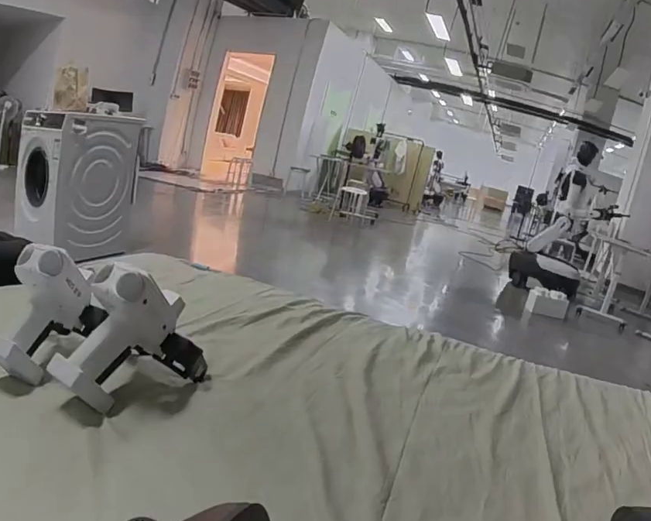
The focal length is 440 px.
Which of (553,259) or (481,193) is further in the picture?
(481,193)

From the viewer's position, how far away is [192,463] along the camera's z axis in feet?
1.513

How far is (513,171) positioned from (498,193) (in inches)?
21.27

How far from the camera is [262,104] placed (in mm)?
7150

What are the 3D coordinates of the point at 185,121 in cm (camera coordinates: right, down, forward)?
(-243.3, -234.2, 715.0)

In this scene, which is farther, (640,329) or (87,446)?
(640,329)

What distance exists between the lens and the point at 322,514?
1.340 feet

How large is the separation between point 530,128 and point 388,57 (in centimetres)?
273.4

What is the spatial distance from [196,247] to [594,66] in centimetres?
656.7

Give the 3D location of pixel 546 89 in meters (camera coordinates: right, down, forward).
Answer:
(3.492, -2.988, 6.379)

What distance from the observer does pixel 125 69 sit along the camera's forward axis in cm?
640.4

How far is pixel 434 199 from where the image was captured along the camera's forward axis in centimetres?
660.7

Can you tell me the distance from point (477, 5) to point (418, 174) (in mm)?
3174

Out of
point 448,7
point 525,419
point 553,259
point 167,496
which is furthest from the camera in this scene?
point 448,7

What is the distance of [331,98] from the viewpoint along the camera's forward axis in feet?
23.232

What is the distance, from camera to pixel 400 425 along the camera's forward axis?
0.596m

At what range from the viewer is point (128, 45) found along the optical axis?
6.311 m

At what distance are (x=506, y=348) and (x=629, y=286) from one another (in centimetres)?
331.3

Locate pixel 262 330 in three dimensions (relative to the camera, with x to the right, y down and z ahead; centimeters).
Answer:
(-12.4, 13.3, 84.8)

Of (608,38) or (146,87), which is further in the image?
(146,87)

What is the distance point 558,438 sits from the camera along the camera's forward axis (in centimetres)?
59.5

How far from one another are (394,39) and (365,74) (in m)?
0.866

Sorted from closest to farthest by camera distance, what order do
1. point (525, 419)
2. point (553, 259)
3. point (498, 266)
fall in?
1. point (525, 419)
2. point (553, 259)
3. point (498, 266)
